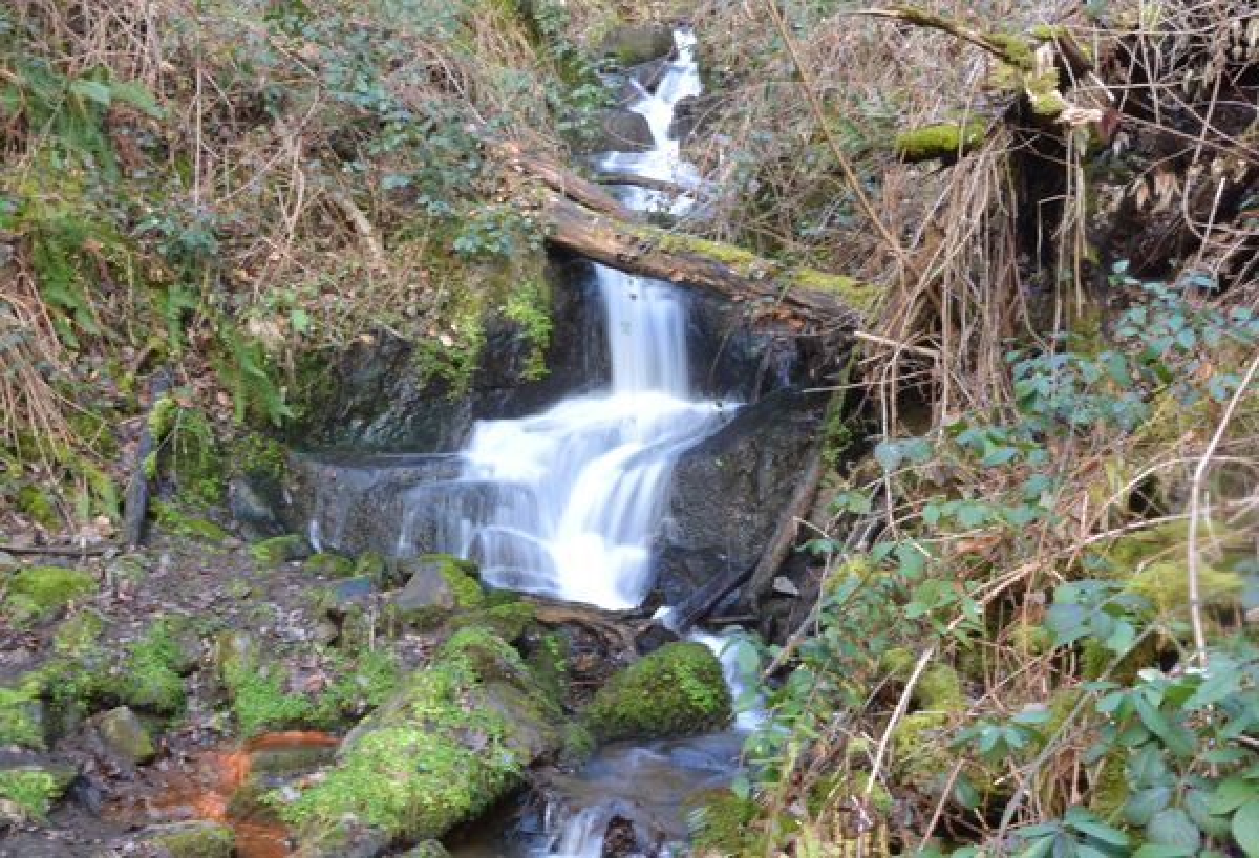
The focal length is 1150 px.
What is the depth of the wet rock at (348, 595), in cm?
658.6
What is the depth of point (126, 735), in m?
5.383
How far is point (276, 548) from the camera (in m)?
7.092
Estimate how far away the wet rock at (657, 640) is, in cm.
687.9
